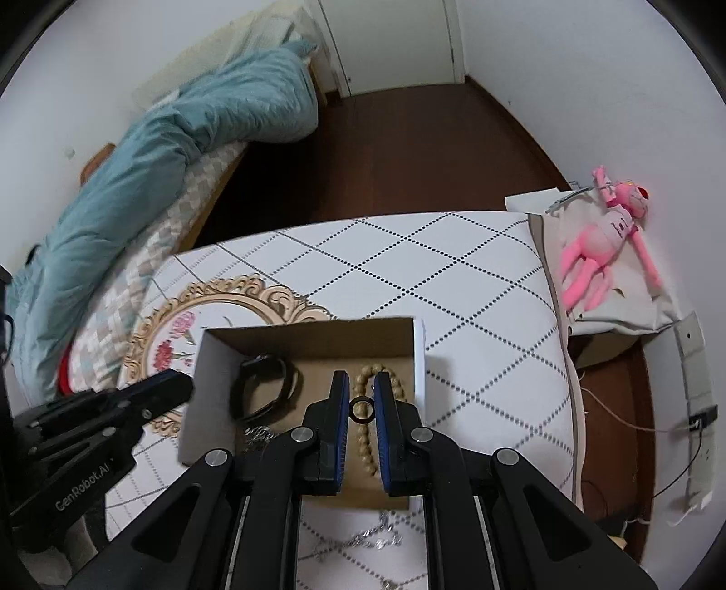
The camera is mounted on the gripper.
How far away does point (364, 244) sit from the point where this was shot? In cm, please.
30.1
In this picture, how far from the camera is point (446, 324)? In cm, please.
23.8
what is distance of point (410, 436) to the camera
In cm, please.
7.9
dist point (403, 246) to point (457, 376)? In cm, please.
14.4
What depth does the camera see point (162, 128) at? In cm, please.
39.5
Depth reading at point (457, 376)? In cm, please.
21.5
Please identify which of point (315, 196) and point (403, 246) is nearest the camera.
point (403, 246)
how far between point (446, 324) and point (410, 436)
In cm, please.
17.2
